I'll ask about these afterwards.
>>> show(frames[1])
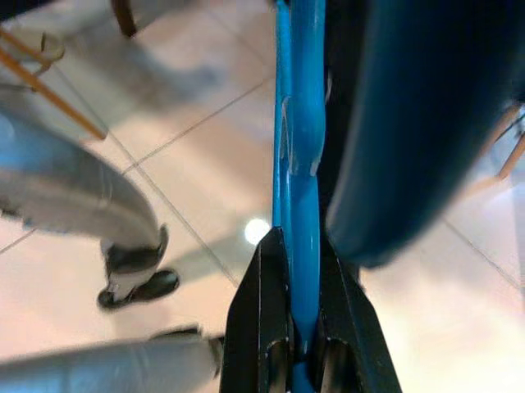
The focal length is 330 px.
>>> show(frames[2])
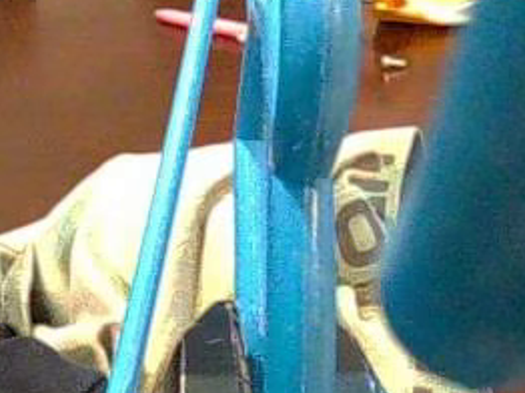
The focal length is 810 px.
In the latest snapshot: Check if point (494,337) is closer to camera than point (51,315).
yes
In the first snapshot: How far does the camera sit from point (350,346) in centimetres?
6.4 centimeters
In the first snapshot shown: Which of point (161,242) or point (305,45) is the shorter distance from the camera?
point (305,45)
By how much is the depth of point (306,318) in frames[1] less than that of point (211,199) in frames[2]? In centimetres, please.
16.4 centimeters
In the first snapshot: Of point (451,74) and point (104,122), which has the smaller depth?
point (451,74)
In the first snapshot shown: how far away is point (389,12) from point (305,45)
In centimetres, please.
2.6 centimeters
